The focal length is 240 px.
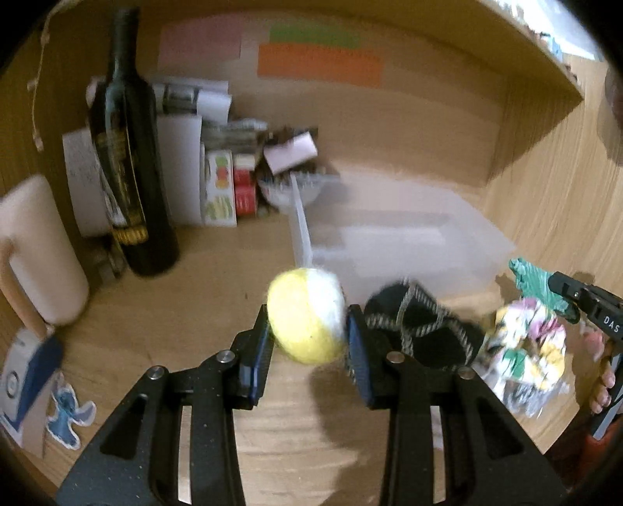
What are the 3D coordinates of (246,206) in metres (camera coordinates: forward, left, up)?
(0.323, 0.089, 0.063)

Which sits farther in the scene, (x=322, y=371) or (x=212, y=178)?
(x=212, y=178)

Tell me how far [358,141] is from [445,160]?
0.663 ft

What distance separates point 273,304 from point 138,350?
161 millimetres

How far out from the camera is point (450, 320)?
157 mm

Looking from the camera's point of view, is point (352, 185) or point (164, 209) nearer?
point (164, 209)

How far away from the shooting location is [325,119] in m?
0.359

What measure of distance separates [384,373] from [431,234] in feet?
1.132

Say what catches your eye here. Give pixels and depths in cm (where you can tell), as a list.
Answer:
- pale pink mug (35,253)
- clear plastic bin (389,241)
- dark wine bottle (129,164): 15.6 cm

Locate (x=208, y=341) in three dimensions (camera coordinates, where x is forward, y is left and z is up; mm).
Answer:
(181, 87, -76)

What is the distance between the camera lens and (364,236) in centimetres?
33.0

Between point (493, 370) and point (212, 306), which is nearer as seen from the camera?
point (493, 370)

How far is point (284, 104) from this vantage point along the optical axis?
13.22 inches

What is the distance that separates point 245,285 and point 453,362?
20.1 cm

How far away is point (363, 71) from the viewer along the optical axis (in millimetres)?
309

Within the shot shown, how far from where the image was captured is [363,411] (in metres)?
0.145

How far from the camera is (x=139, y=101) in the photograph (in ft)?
0.469

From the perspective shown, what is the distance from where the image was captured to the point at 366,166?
417 mm
